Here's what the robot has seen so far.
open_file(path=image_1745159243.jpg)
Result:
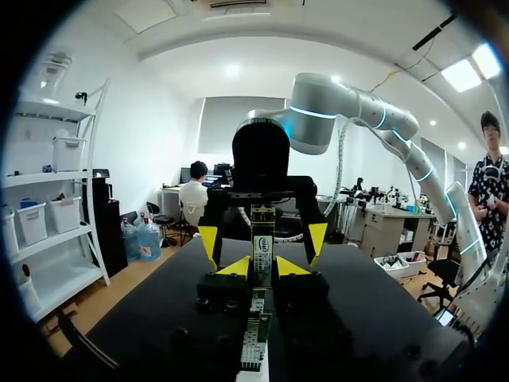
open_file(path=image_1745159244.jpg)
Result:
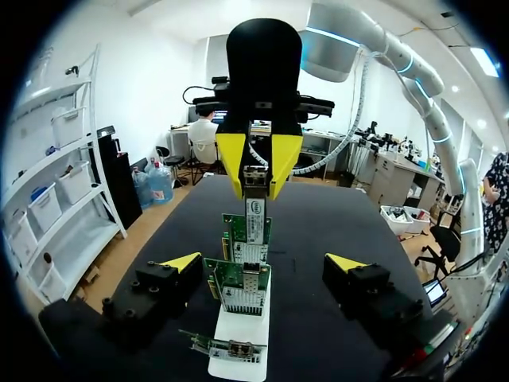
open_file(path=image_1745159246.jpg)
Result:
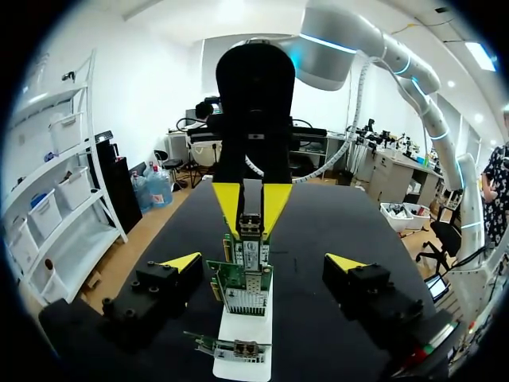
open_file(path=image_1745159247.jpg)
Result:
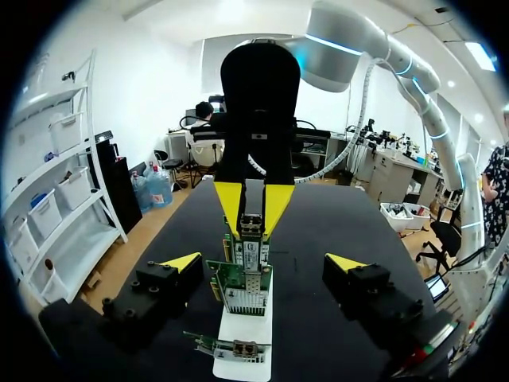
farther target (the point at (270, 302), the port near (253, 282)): the point at (270, 302)
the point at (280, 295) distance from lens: 10.1 inches
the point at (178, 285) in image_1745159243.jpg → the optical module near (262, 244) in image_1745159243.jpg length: 13.6 inches
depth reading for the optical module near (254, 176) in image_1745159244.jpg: 5.1 inches
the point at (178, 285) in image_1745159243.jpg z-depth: 12.5 inches
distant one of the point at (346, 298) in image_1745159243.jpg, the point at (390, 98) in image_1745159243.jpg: the point at (390, 98) in image_1745159243.jpg
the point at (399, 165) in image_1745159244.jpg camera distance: 53.1 inches
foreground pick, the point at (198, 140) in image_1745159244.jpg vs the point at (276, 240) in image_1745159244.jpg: the point at (276, 240) in image_1745159244.jpg
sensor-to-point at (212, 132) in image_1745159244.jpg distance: 73.2 inches
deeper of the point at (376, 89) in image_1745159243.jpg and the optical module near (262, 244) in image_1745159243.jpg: the point at (376, 89) in image_1745159243.jpg
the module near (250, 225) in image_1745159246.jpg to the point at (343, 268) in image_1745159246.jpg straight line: 3.1 inches
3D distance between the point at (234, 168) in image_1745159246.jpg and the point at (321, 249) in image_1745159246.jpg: 11.9 inches
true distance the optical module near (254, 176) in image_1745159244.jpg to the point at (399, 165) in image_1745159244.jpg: 77.0 inches
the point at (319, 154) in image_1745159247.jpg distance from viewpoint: 97.7 inches
